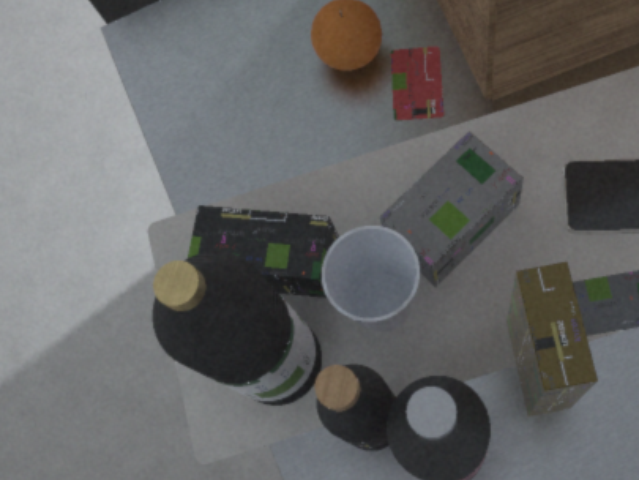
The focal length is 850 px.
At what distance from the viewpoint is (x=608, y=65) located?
881 millimetres

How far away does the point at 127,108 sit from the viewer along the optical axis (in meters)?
1.971

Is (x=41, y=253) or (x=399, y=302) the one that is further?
(x=41, y=253)

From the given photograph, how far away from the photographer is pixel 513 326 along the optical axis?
75.4 cm

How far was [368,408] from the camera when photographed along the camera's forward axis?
0.650 m

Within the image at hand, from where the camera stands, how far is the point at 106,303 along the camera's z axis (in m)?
1.837

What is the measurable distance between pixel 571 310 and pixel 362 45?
0.384 metres

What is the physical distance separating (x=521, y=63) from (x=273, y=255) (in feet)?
1.023

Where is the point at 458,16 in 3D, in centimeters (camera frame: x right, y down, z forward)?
(14.3, -23.1, 86.3)

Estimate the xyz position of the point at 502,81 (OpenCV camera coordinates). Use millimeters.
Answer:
(188, -162, 857)

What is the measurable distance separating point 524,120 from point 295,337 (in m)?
0.353

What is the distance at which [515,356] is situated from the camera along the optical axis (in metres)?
0.799

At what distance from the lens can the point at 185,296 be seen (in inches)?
21.73

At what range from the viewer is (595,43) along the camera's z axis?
85.0 cm

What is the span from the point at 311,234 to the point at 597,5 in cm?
34.5
